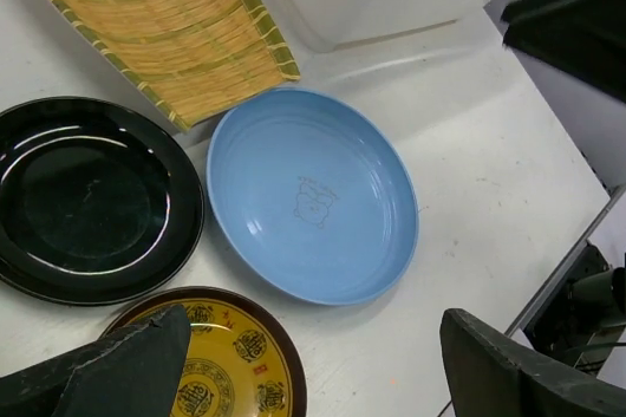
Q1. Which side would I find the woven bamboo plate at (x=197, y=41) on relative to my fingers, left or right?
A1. left

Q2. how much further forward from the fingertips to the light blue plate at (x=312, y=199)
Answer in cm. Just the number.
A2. 22.6

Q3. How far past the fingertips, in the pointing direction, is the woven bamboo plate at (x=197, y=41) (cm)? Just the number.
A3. 30.5

